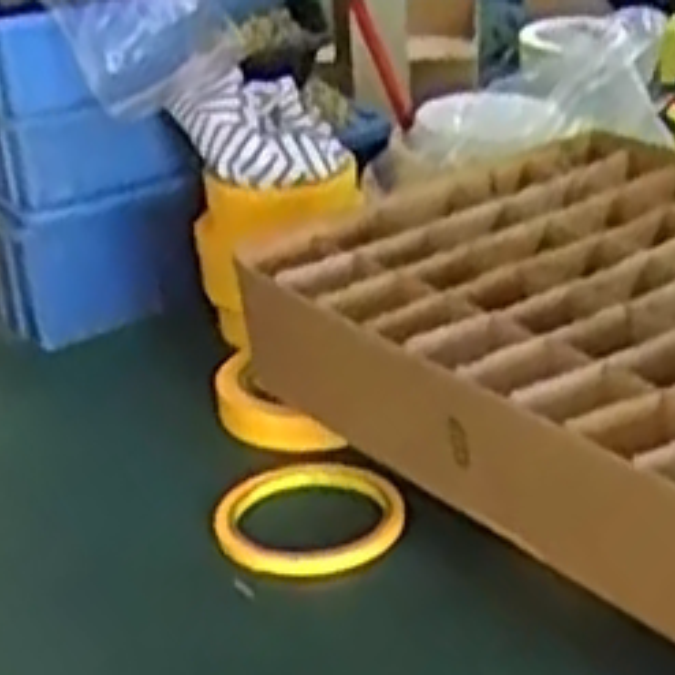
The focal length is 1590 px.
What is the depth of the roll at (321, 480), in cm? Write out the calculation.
Opposite edges: (211, 520), (406, 520)
True size ≈ 9.9 cm
Size in pixels = 406 − 211 = 195 px
Distance = focal length × true size / size in pixels = 1590 × 9.9 / 195 = 80.7 cm
